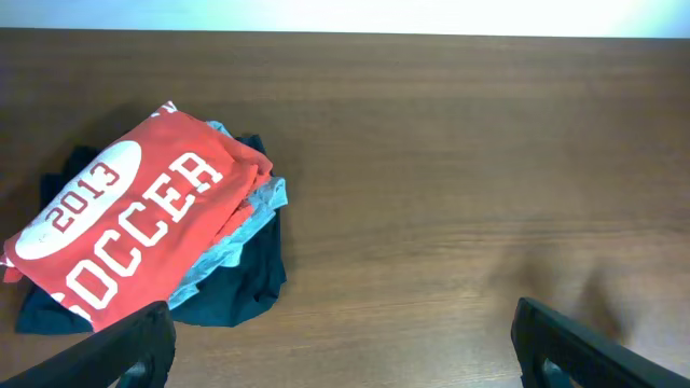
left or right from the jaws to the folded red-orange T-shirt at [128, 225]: Left
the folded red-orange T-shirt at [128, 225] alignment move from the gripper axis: Left by 22 cm, then down by 11 cm
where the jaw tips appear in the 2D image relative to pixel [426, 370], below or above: Above
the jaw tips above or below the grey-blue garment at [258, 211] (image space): Below
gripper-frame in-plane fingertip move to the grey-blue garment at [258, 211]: Left by 11 cm, then down by 14 cm
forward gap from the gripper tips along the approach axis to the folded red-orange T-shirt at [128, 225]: 24 cm
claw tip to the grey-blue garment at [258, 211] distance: 36 cm
